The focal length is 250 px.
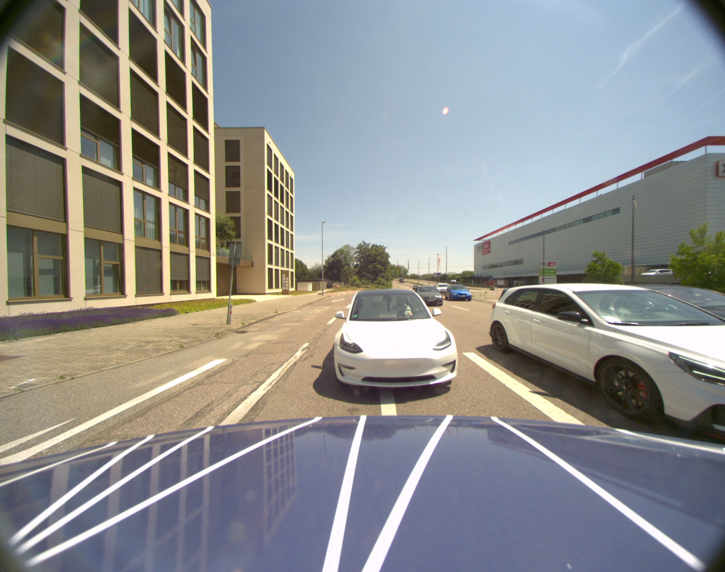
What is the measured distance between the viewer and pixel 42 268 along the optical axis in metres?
11.4

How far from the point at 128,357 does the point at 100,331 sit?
180 inches

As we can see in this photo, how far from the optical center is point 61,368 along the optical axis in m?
5.61

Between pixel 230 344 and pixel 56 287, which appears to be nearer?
pixel 230 344

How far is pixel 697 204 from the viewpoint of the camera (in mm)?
51621

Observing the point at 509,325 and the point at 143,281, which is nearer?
the point at 509,325

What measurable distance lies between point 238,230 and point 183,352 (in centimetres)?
3212

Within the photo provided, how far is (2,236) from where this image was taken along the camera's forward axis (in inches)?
383

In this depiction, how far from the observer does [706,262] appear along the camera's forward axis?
2446 cm

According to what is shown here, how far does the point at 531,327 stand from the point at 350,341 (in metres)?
3.07

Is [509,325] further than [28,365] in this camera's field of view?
No

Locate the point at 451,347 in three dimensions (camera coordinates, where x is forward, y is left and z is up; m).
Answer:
(3.82, -1.31, -0.89)

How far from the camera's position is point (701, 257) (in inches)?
985

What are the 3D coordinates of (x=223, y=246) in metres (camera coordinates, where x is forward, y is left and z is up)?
(31.70, 17.53, 5.28)

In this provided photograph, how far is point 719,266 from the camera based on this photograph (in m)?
24.1

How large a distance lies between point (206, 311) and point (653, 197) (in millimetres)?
92270

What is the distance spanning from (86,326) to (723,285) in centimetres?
4759

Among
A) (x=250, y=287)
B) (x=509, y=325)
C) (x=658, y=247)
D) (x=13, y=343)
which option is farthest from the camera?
(x=658, y=247)

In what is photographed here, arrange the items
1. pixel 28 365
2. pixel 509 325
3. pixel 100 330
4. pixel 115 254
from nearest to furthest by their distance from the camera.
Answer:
pixel 509 325 → pixel 28 365 → pixel 100 330 → pixel 115 254

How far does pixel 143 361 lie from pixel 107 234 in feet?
39.8

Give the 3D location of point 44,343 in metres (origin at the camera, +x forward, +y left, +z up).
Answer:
(7.54, 9.48, -1.62)

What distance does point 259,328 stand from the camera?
10895 mm

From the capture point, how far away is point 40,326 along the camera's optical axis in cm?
832
